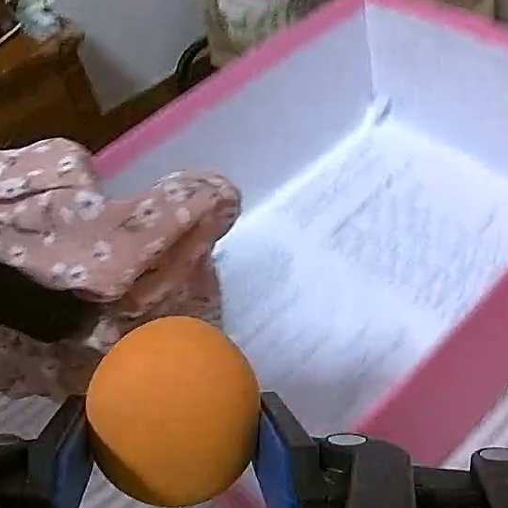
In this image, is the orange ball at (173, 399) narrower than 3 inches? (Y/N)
Y
